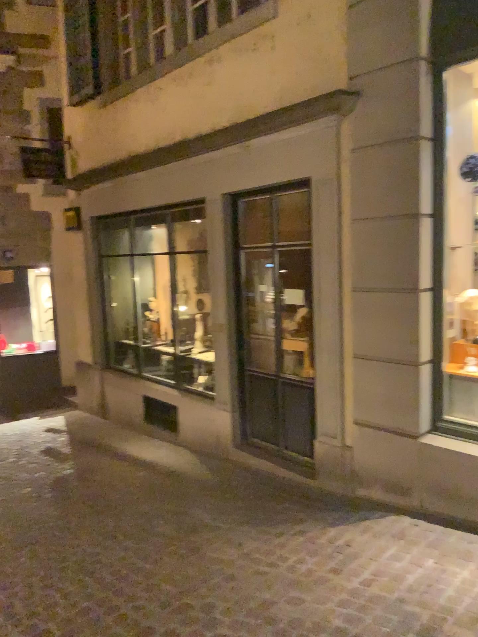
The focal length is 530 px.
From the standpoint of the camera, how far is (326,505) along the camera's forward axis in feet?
12.4

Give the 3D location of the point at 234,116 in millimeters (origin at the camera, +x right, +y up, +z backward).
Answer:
(-33, 1662, -4543)

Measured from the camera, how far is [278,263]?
4430 millimetres

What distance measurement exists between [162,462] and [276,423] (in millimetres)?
1192

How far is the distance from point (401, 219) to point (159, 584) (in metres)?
2.64

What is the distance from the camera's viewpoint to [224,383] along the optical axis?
16.3 ft

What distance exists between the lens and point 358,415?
383 cm

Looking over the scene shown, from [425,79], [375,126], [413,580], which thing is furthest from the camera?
[375,126]

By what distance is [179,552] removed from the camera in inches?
130

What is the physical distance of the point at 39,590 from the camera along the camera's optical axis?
3.05m

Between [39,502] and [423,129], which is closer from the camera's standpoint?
[423,129]

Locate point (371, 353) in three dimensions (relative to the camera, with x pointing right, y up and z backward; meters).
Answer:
(0.93, -0.29, -3.72)

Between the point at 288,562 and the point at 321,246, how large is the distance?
213 cm

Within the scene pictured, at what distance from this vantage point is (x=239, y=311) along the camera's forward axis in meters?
4.85

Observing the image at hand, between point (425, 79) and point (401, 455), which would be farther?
point (401, 455)

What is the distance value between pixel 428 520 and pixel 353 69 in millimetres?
3007

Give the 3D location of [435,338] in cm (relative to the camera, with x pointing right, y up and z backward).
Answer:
(131, -18, -352)

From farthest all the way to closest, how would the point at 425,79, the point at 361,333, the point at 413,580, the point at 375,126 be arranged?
the point at 361,333 → the point at 375,126 → the point at 425,79 → the point at 413,580

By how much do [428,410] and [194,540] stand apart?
68.9 inches

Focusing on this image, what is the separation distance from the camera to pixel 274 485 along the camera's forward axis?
4.26 meters

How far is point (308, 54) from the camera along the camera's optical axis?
3.85 m

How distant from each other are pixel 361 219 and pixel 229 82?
1.87m

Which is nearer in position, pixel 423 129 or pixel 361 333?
pixel 423 129
